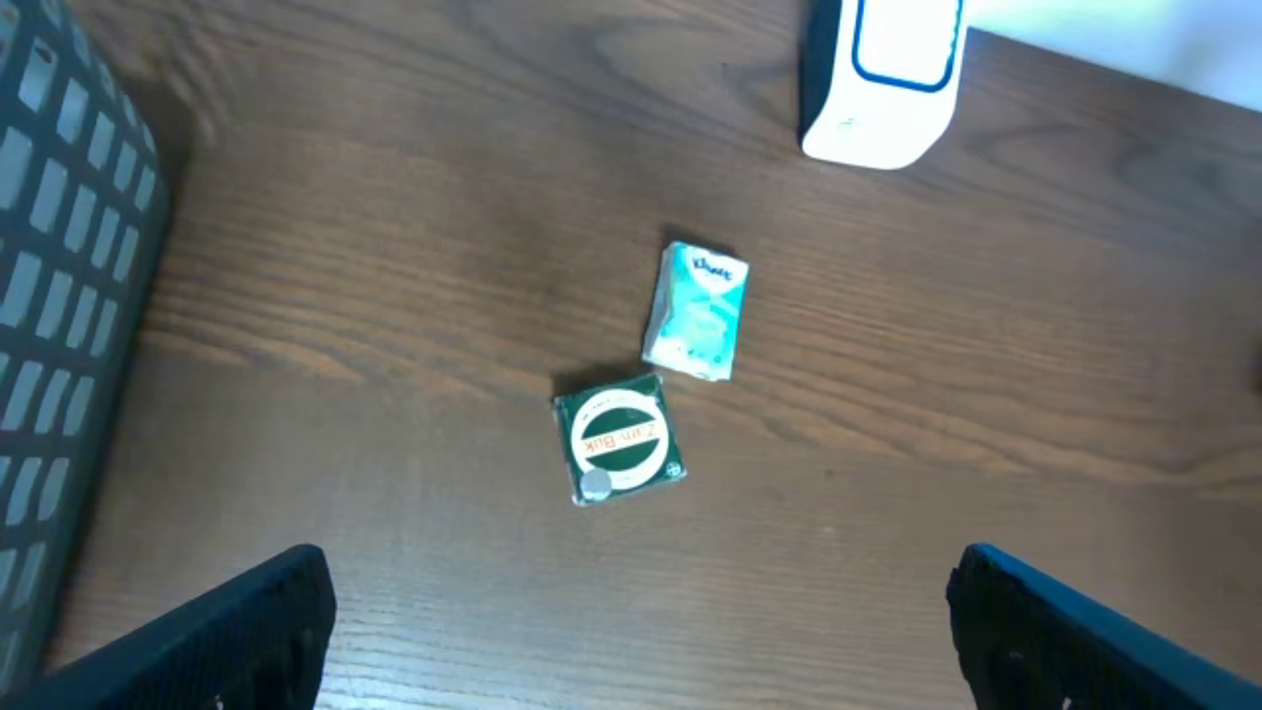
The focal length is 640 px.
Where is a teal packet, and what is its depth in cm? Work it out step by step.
Location: (699, 298)
Endpoints: (684, 372), (711, 251)
Span in pixels = √((711 − 684)² + (372 − 251)²) = 124 px
Physical span ≈ 7.6 cm
Depth = focal length × physical span / span in pixels = 640 × 7.6 / 124 = 39.2 cm
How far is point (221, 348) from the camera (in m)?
0.348
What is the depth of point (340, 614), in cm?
33.7
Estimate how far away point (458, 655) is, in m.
0.346
